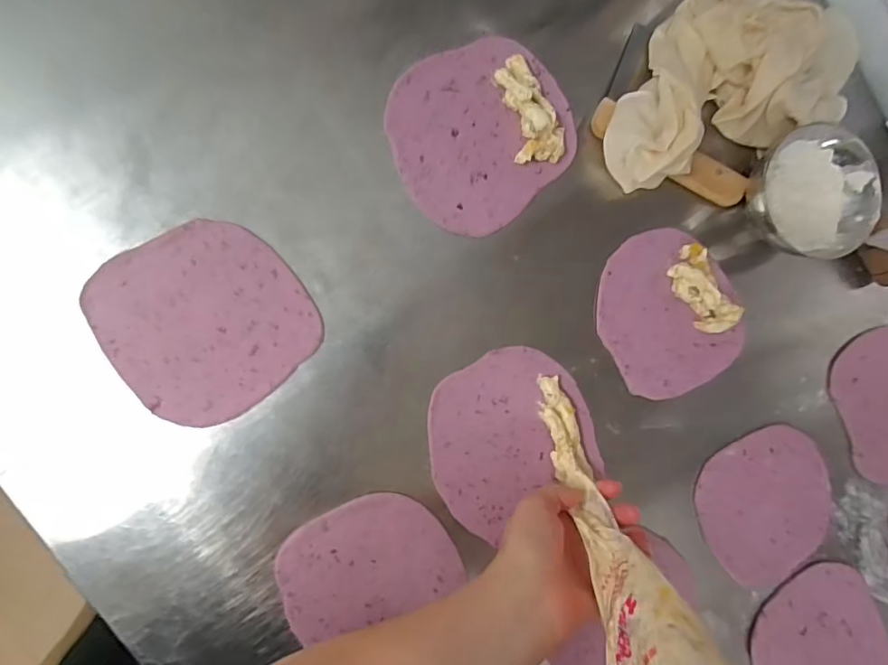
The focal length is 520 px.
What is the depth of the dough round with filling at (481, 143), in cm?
42.1
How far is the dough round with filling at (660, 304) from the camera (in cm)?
45.2
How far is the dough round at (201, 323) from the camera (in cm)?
39.2
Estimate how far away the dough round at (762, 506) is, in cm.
47.5
